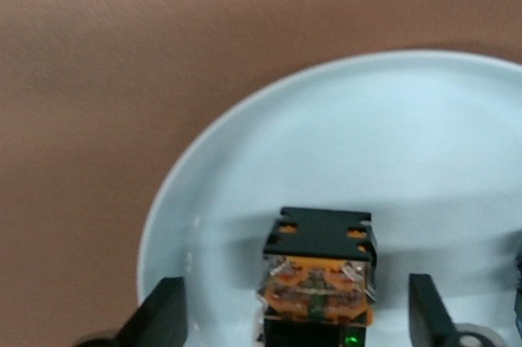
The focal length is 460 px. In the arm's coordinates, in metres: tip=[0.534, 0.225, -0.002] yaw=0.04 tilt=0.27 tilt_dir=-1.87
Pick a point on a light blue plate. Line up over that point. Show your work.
Light blue plate: pixel (419, 138)
Where the gripper would land: (299, 292)
Offset right in the picture: about 0.039 m
Offset up in the picture: about 0.059 m
Picture right, in the arm's axes = (cos(yaw), sin(yaw)) = (cos(0.04), sin(0.04)) = (0.999, 0.040)
Picture up, in the arm's axes = (-sin(yaw), cos(yaw)) = (-0.040, 0.999)
Move = offset right * picture right + offset up * picture up = 0.039 * (0.999, 0.040) + 0.059 * (-0.040, 0.999) = (0.037, 0.061) m
Target = tip + move = (0.534, 0.225) + (0.037, 0.061) = (0.571, 0.286) m
Length of the move = sqrt(0.037^2 + 0.061^2) = 0.071 m
Lined up already (within 0.02 m)? 0.071 >= 0.02, so no
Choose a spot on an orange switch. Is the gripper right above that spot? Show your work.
Orange switch: pixel (317, 286)
Where the gripper would land: (299, 292)
Offset right in the picture: about 0.009 m
Offset up in the picture: about 0.022 m
Picture right, in the arm's axes = (cos(yaw), sin(yaw)) = (cos(0.04), sin(0.04)) = (0.999, 0.040)
Picture up, in the arm's axes = (-sin(yaw), cos(yaw)) = (-0.040, 0.999)
Move = offset right * picture right + offset up * picture up = 0.009 * (0.999, 0.040) + 0.022 * (-0.040, 0.999) = (0.008, 0.022) m
Target = tip + move = (0.534, 0.225) + (0.008, 0.022) = (0.542, 0.247) m
Length of the move = sqrt(0.008^2 + 0.022^2) = 0.023 m
Lined up (within 0.02 m)? 0.023 >= 0.02, so no
